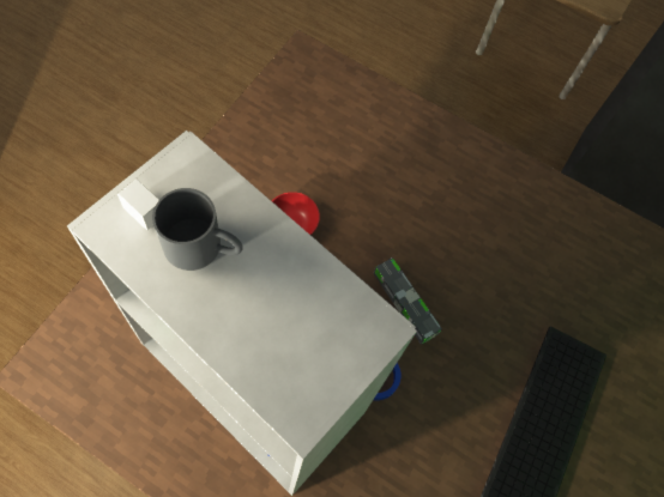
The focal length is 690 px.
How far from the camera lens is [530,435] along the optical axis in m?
1.417

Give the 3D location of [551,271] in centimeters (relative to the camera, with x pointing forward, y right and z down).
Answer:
(158.4, 50.0, 5.1)

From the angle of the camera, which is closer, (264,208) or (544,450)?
(264,208)

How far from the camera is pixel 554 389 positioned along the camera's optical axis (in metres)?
1.458

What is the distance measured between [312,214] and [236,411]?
574 millimetres

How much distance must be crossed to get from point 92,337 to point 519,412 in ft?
2.937

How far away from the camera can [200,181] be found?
3.150ft

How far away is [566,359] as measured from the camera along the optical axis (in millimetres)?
1486

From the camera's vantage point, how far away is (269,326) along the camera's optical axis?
0.885 metres

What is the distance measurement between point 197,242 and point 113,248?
148 millimetres

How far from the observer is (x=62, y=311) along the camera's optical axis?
1461mm

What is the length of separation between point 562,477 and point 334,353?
75.4 centimetres

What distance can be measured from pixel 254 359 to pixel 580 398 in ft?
2.838

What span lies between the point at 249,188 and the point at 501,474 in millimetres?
809

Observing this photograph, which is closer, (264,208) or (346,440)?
(264,208)

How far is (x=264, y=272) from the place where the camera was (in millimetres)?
914

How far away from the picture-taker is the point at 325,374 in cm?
86.7

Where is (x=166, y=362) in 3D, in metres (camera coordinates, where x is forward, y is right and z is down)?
(1.427, -0.342, 0.233)

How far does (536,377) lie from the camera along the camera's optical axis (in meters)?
1.465

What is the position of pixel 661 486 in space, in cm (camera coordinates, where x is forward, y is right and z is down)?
(141.4, 65.5, 47.4)
